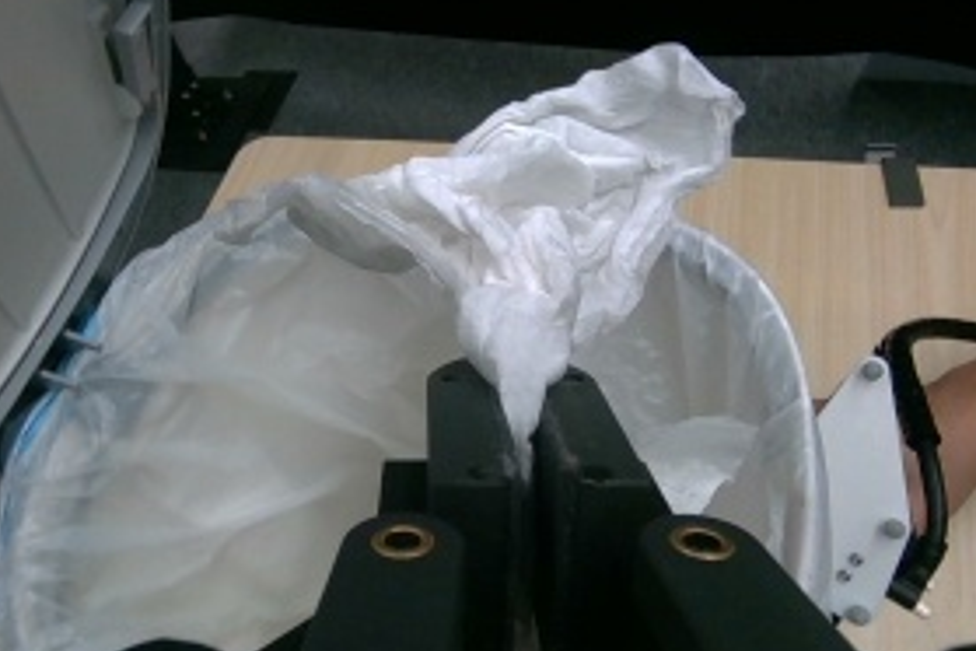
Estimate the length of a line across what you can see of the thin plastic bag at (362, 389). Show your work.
Physical size ≈ 21.6 cm
Edge pixels: (14, 453), (782, 313)
Size in the image = sqrt((782 - 14)^2 + (453 - 313)^2) = 781 px
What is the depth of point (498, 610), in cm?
8.2
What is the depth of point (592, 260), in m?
0.133
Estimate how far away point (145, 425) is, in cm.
23.8
